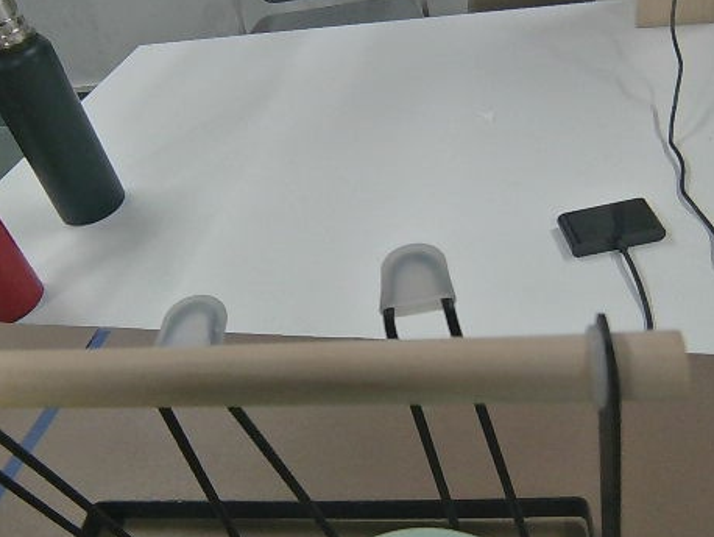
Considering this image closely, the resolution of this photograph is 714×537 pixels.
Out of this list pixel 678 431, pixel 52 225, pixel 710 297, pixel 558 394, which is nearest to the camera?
pixel 558 394

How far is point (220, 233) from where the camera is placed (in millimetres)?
697

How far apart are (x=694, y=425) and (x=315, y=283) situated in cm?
34.9

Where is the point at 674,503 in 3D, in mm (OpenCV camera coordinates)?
(132, 98, 299)

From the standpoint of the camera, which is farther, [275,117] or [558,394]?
[275,117]

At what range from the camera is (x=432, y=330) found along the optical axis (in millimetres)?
543

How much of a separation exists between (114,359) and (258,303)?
435mm

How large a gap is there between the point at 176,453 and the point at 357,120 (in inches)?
20.37

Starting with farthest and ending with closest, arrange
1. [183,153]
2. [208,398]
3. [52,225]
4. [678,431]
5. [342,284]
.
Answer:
1. [183,153]
2. [52,225]
3. [342,284]
4. [678,431]
5. [208,398]

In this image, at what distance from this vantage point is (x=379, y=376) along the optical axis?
0.155 metres

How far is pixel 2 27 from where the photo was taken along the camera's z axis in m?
0.636

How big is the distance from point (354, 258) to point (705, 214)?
29.1 centimetres

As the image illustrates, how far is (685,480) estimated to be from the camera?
12.03 inches

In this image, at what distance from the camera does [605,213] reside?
1.930 ft

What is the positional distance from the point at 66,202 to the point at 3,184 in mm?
179

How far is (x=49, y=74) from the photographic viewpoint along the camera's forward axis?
0.670 metres

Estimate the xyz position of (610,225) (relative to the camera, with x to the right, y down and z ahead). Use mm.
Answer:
(204, -35, 578)

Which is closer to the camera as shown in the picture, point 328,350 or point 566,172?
point 328,350

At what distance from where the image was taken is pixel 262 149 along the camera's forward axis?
805 millimetres

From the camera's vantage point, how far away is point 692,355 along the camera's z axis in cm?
35.2

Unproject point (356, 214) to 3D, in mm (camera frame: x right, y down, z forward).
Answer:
(-1, -50, 675)

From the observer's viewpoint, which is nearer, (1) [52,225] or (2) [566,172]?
(2) [566,172]

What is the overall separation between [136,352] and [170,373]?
13 millimetres
